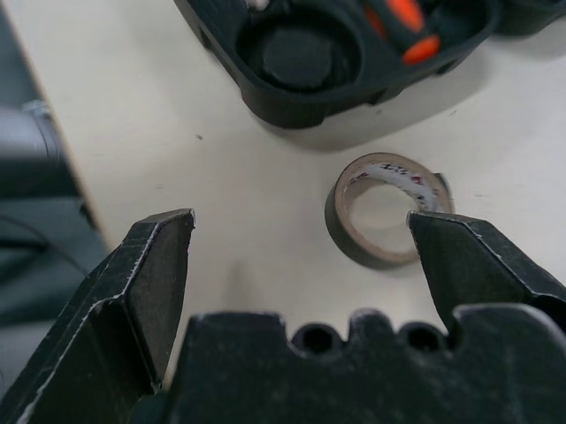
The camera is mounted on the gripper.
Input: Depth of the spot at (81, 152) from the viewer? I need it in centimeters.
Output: 15.6 cm
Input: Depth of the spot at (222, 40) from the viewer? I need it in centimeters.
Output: 15.6 cm
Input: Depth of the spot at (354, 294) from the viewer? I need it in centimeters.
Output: 14.5 cm
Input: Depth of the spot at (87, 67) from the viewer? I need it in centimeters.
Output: 17.3 cm
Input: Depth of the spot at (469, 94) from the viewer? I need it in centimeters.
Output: 19.2 cm
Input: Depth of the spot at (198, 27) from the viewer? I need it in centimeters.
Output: 17.0 cm
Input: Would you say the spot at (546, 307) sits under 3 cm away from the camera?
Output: no
